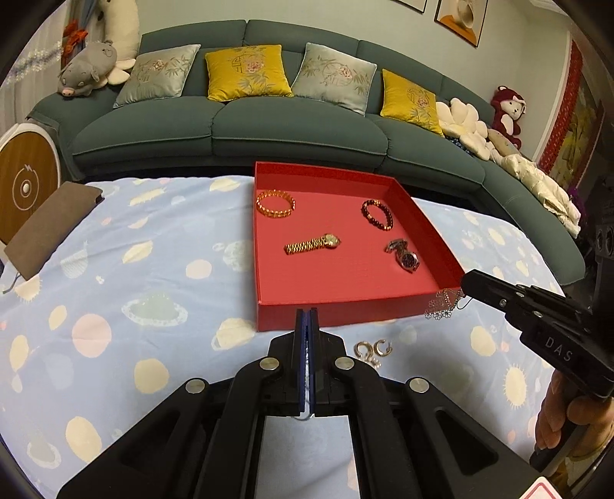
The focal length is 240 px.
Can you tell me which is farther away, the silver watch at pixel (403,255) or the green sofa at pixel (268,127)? green sofa
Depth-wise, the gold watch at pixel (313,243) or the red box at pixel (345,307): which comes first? red box
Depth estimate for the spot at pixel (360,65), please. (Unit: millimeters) 967
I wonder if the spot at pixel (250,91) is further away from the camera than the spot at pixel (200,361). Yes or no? yes
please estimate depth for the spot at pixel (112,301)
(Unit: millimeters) 181
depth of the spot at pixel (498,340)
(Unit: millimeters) 238
